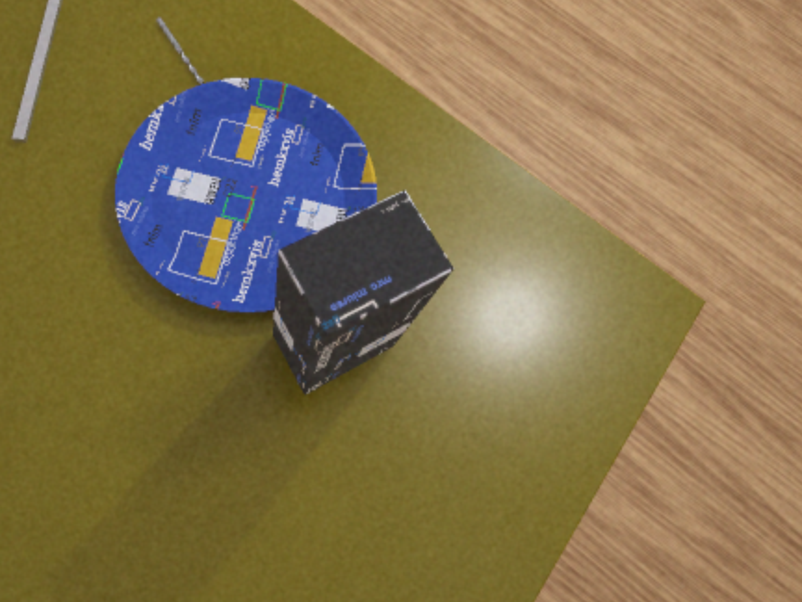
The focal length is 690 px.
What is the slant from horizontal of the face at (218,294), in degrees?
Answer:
33
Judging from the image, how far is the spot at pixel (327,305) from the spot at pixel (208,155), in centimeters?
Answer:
24.3
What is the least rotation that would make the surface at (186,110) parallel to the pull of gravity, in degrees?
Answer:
56
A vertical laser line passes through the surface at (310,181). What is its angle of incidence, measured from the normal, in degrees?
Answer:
0
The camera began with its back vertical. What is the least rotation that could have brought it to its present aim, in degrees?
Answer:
70
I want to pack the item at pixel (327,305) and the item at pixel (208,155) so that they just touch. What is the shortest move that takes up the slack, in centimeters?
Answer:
0.8
